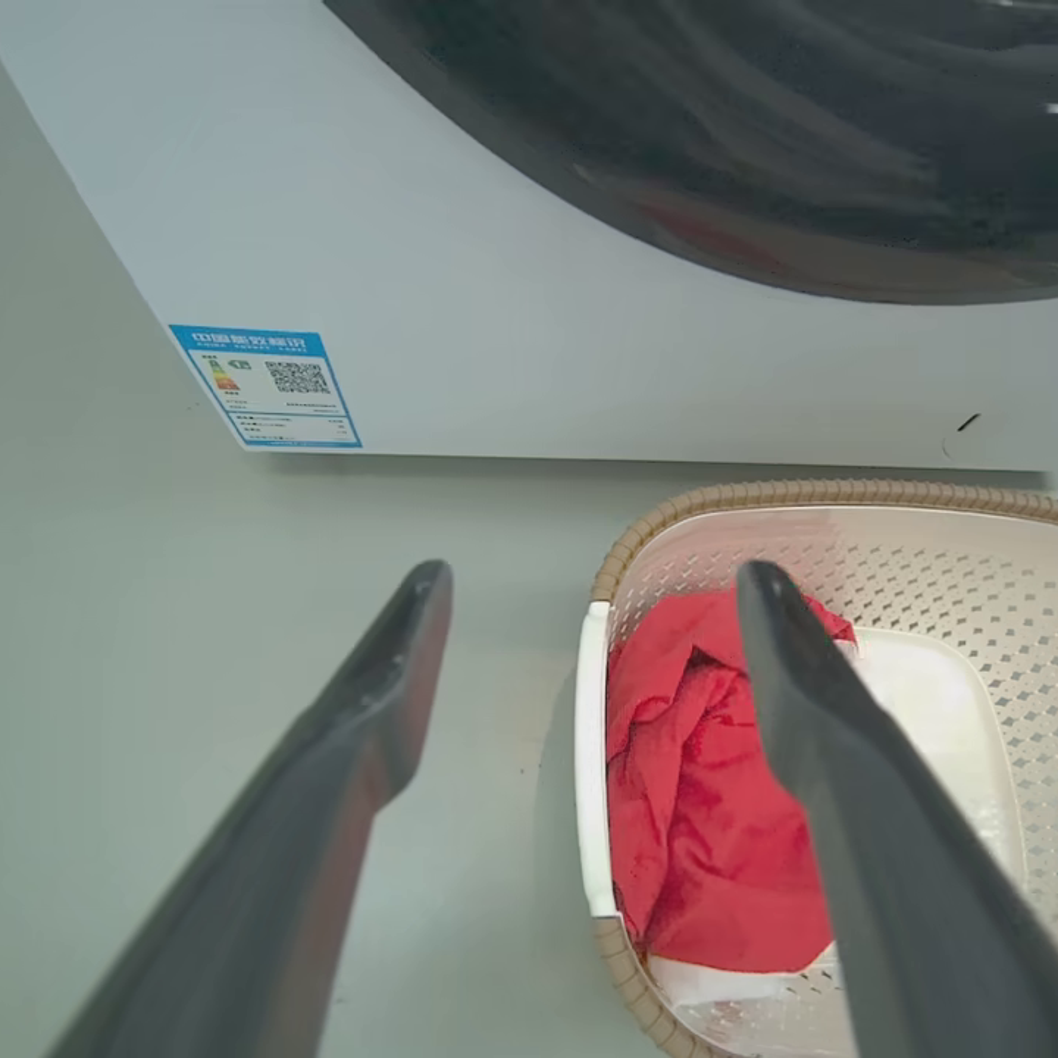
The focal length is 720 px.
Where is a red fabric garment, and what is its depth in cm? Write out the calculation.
Location: (710, 839)
Opposite edges: (649, 610), (739, 970)
Size in pixels = sqrt((739 - 649)**2 + (970 - 610)**2) = 371 px
Actual size ~ 15.8 cm
Distance from the camera = focal length * actual size / size in pixels = 720 * 15.8 / 371 = 30.7 cm
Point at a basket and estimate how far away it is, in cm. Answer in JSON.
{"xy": [991, 578], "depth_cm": 39.3}
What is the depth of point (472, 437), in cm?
43.3
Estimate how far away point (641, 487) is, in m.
0.497
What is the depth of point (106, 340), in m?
0.482
